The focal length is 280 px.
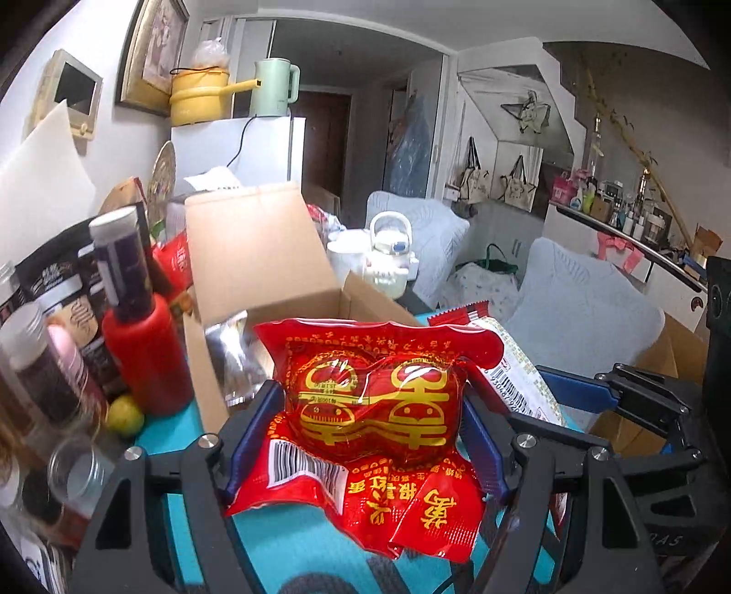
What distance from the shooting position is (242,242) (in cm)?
41.4

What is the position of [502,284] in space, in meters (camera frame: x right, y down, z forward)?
(0.937, -0.165, 1.725)

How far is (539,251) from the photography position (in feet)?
2.13

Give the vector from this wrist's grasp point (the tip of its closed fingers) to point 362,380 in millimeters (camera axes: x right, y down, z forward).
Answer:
(0, -11, -41)

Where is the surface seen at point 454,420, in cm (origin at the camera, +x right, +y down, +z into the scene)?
(3.1, 3.8, 8.6)

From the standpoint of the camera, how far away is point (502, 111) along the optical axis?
5.524ft

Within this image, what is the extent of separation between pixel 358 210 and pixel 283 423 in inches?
142.87

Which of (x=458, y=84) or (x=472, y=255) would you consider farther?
(x=472, y=255)

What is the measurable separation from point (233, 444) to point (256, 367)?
10.52 inches

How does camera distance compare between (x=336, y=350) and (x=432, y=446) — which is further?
(x=336, y=350)

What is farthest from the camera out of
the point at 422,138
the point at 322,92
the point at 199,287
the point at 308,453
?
the point at 322,92

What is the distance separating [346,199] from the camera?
3.70 meters

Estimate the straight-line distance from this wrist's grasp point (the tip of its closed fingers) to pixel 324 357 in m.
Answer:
0.04

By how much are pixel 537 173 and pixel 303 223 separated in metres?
2.61

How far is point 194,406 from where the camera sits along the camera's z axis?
0.32 metres

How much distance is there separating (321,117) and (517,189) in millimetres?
2675

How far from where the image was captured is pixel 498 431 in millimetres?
76

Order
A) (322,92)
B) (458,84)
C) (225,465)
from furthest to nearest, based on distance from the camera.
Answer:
(322,92), (458,84), (225,465)

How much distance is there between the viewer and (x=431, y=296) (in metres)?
0.72

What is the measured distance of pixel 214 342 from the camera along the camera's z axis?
1.049 ft

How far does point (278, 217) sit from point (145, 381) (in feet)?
1.13

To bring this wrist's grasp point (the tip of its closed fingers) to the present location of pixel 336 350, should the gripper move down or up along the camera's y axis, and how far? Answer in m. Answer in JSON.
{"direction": "up", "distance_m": 0.019}

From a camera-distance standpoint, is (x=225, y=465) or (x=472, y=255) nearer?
(x=225, y=465)

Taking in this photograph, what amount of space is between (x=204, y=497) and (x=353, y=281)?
39.6cm

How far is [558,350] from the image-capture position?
0.58 metres

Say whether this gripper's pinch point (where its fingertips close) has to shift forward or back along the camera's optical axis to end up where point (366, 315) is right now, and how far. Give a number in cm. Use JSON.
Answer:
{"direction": "forward", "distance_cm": 29.0}

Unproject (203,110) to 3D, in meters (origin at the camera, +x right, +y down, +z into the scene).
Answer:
(-0.538, -0.667, 0.650)
